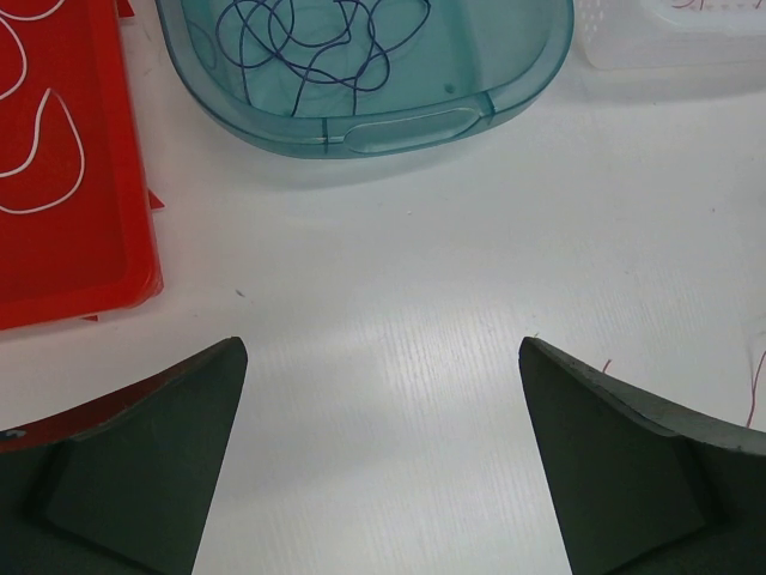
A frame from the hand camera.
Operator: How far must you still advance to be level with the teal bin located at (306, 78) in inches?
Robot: 10.5 inches.
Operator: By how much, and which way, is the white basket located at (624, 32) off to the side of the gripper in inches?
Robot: Right by 6.5 inches.
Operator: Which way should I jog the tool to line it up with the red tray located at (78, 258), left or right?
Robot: Left.
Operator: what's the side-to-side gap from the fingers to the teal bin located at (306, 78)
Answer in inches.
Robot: Left by 2.3 inches.
